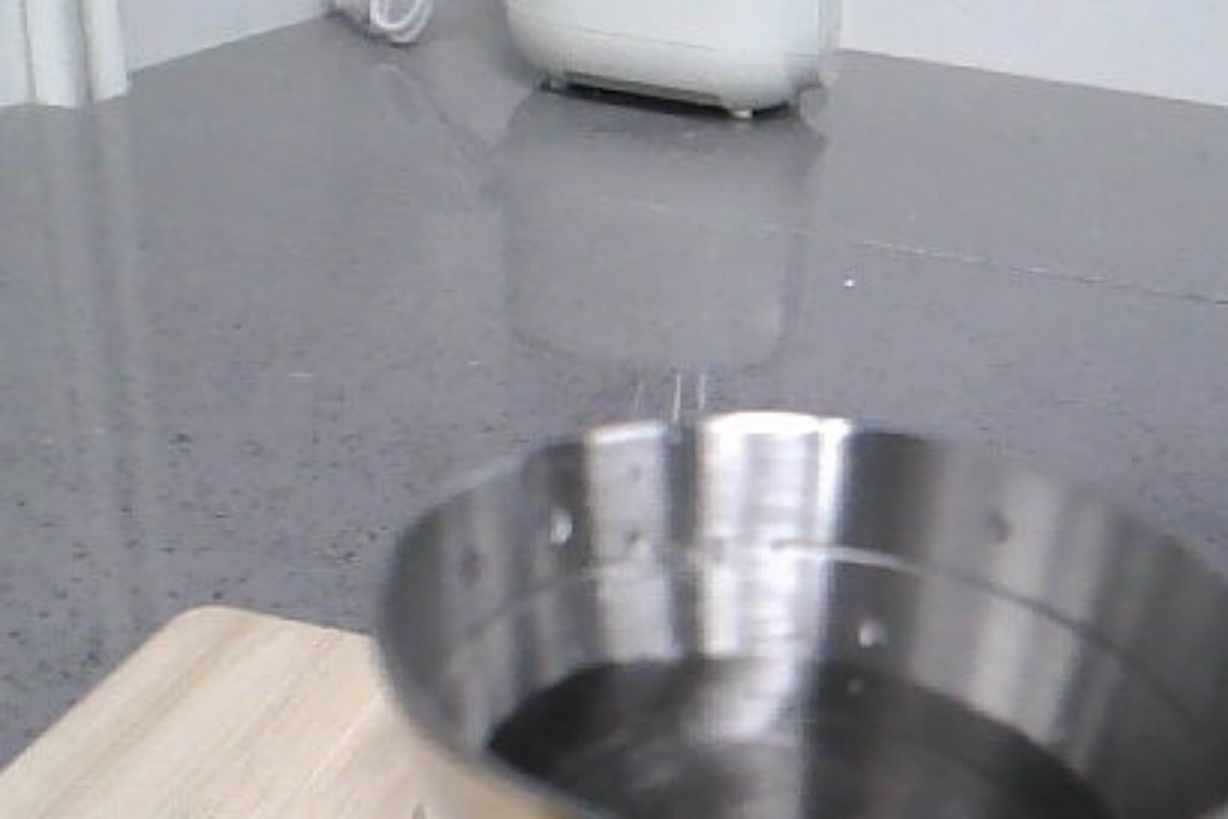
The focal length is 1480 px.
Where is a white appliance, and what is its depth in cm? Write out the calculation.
Pixel: (705, 16)
Edge pixels: (510, 21), (838, 21)
Apparent size = 838 - 510 = 328 px
Physical size ≈ 20.8 cm
Depth = focal length × physical size / apparent size = 1480 × 20.8 / 328 = 93.9 cm
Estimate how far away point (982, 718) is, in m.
0.108
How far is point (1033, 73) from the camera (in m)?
1.219
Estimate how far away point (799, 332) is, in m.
0.605
